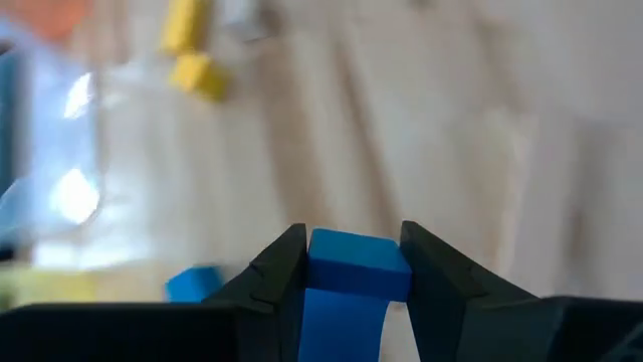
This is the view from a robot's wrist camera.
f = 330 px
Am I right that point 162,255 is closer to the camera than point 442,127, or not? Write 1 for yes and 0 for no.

0

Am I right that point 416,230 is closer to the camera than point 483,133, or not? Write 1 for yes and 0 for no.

1

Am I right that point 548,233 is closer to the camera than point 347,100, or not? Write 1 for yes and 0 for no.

1

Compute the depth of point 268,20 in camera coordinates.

~288 mm.

